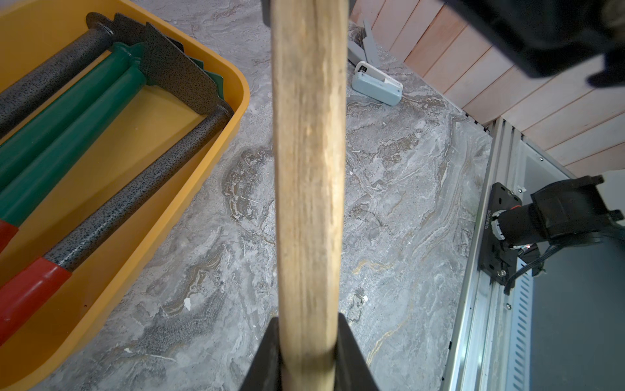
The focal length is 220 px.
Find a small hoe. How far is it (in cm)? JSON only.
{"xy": [307, 169], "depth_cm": 6.0}
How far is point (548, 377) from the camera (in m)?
0.343
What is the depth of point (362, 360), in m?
0.068
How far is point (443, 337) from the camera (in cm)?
31.6
